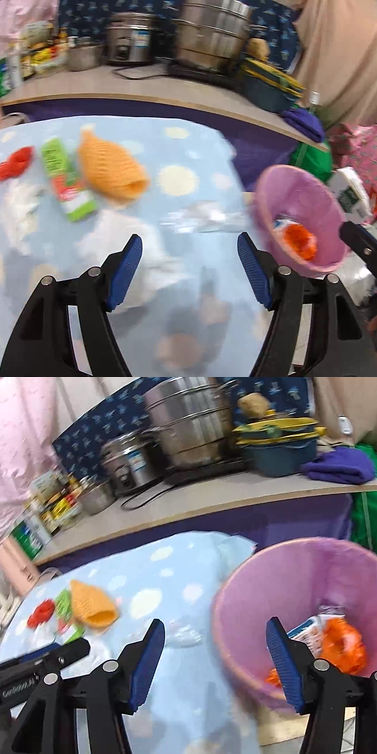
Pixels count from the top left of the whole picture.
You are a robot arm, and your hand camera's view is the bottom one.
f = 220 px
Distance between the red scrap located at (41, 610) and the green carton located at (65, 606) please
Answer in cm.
approximately 10.5 cm

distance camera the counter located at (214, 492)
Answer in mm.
approximately 549 mm

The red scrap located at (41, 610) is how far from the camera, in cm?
approximately 41.8 cm

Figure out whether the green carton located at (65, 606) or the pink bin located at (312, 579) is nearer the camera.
the pink bin

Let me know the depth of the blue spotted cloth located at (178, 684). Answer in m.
approximately 0.230 m

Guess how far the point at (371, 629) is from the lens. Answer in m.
approximately 0.220 m

